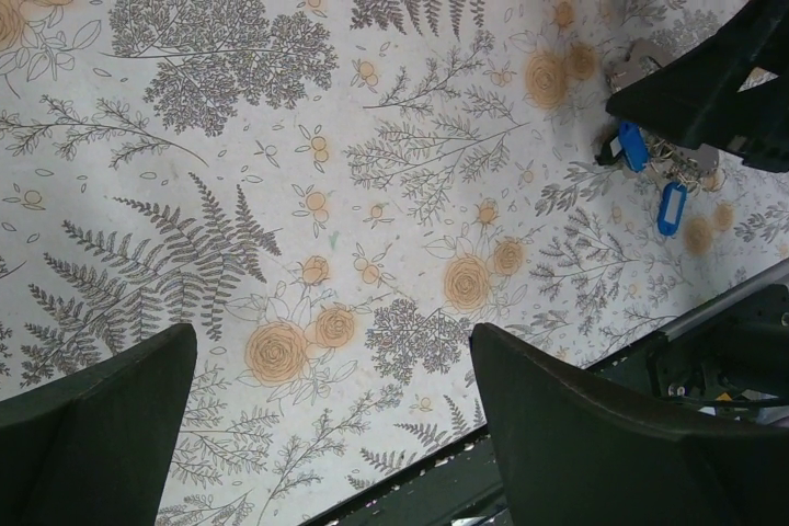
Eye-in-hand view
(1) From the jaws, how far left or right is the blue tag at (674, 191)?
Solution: Roughly 11.7 inches right.
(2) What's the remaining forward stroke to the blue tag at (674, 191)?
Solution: 9.4 inches ahead.
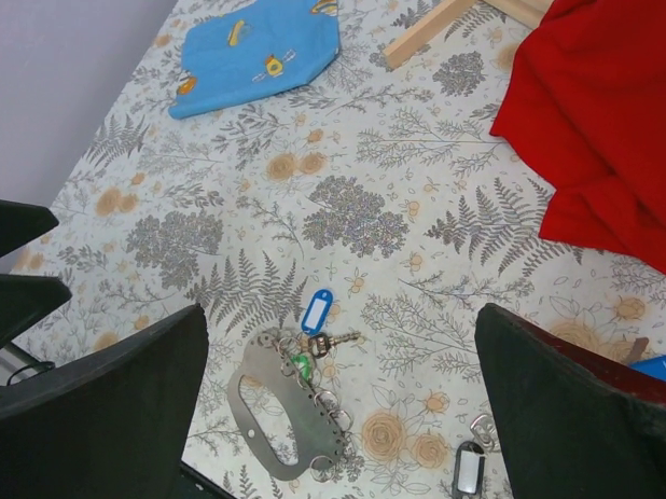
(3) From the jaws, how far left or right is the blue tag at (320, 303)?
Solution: Roughly 0.9 inches left.
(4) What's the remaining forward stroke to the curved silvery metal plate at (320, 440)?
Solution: 2.4 inches ahead.
